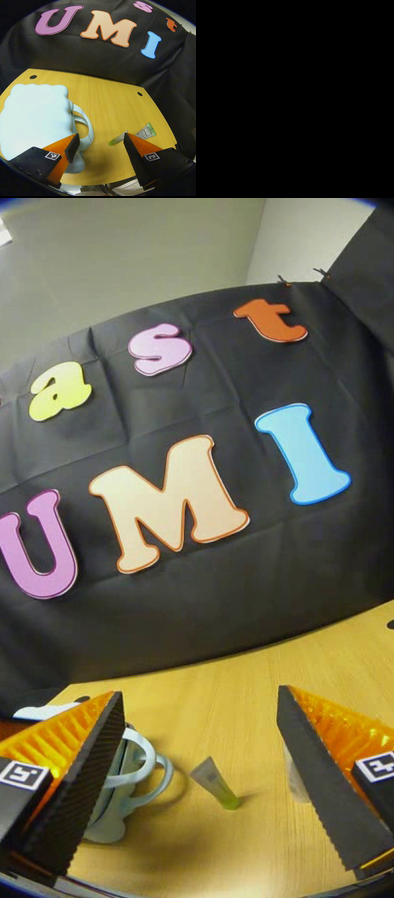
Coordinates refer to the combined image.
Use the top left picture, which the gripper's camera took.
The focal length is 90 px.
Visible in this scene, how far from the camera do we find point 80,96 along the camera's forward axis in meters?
0.467

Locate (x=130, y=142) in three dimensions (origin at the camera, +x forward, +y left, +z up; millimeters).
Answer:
(106, -48, -73)

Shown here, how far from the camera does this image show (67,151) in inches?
3.29

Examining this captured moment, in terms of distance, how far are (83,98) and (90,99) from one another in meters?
0.035

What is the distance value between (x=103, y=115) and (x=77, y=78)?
368 millimetres

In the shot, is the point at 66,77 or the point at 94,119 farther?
the point at 66,77

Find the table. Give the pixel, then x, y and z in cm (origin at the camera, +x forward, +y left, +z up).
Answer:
(105,103), at (48.0, -4.4, -3.5)

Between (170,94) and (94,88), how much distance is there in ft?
2.533

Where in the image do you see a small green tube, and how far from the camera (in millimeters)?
[117, 141], 251 millimeters

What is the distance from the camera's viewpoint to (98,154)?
25.6 centimetres

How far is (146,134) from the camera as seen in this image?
23.5 centimetres

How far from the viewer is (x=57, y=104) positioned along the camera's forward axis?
192 mm

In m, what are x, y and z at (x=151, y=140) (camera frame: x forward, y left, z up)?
(0.345, -0.282, -0.257)

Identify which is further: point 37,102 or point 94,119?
point 94,119

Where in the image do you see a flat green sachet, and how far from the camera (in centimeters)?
(146,131), 23.9 centimeters

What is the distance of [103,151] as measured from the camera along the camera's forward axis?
0.268 metres

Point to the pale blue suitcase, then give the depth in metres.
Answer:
[35,119], 0.135 metres

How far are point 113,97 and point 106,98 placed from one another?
0.051 meters

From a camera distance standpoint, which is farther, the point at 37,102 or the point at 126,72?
the point at 126,72

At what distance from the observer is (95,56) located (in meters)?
0.549

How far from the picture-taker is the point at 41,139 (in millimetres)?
112
